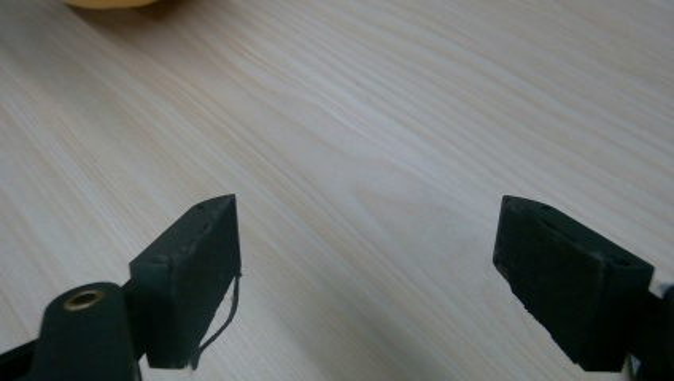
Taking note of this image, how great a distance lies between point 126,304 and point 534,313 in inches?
3.50

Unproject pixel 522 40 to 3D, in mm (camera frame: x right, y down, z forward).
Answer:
(123, -99, 227)

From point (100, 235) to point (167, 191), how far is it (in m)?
0.041

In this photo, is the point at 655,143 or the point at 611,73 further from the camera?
the point at 611,73

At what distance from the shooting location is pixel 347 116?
20.9 centimetres

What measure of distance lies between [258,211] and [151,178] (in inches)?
2.67

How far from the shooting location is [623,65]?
0.215 metres

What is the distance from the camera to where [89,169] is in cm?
20.3

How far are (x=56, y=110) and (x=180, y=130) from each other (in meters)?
0.088

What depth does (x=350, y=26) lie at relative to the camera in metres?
0.239

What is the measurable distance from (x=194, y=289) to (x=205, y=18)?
0.238m

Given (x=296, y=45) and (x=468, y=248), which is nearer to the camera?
(x=468, y=248)

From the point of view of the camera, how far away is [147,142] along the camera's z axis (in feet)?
0.686

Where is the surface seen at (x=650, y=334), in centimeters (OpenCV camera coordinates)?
(5.7, 2.6, 6.2)

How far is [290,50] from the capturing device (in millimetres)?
233

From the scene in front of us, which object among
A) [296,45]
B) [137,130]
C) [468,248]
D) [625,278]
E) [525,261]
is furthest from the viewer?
[296,45]

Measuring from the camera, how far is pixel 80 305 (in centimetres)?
6.0

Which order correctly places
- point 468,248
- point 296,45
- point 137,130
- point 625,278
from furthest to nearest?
1. point 296,45
2. point 137,130
3. point 468,248
4. point 625,278

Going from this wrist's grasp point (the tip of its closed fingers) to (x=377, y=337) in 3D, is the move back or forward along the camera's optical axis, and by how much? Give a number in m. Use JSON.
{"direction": "forward", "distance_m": 0.048}

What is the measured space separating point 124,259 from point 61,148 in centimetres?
8.9

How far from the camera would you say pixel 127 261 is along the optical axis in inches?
7.07

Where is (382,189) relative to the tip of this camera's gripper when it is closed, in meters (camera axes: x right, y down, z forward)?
(0.016, -0.007, 0.077)

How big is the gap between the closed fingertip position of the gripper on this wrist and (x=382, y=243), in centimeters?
7.0

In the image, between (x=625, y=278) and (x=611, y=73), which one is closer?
(x=625, y=278)

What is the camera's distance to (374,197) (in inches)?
7.39

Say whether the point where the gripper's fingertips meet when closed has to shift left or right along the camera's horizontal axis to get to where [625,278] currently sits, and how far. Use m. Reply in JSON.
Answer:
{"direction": "right", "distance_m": 0.044}

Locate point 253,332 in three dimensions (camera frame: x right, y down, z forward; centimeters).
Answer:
(-3.9, 6.8, 16.4)
